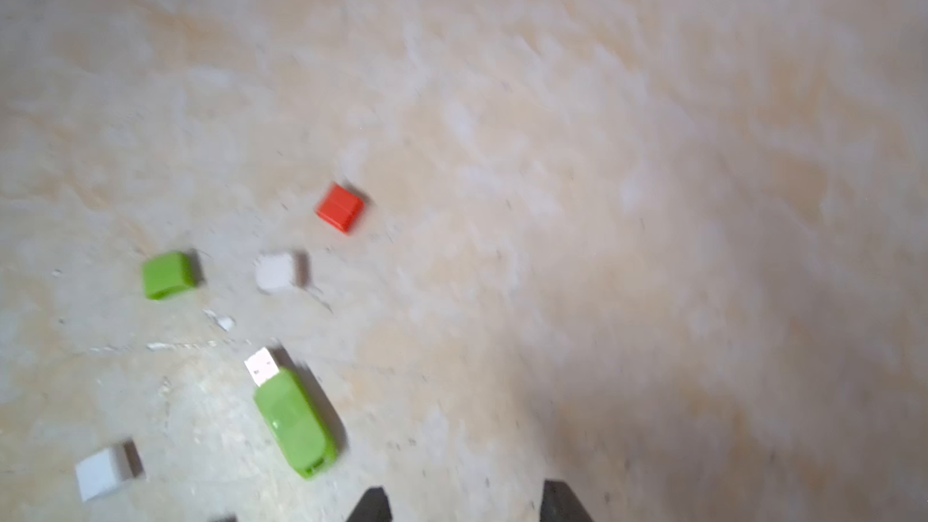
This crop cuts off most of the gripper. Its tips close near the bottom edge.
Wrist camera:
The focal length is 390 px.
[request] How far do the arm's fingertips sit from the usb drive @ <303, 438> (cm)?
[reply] 10 centimetres
